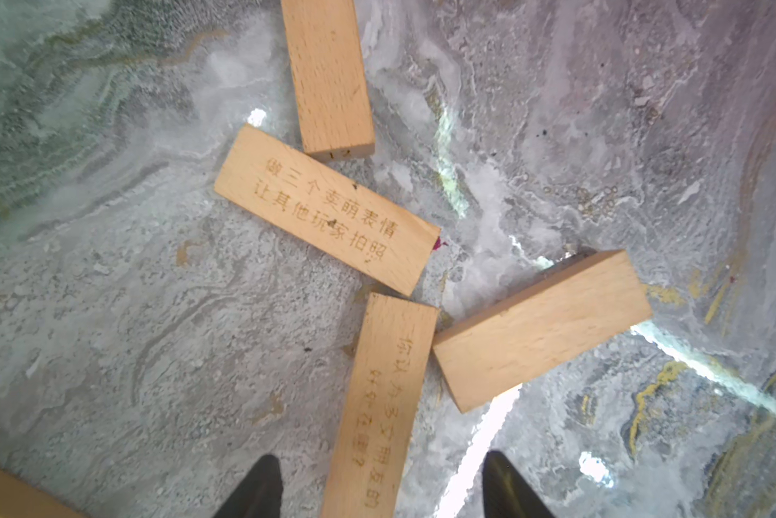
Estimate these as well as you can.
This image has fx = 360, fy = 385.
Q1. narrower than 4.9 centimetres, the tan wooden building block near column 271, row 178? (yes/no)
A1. yes

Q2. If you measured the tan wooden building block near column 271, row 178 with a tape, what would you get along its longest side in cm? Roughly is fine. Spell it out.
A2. seven centimetres

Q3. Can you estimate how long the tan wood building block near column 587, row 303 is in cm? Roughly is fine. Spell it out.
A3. seven centimetres

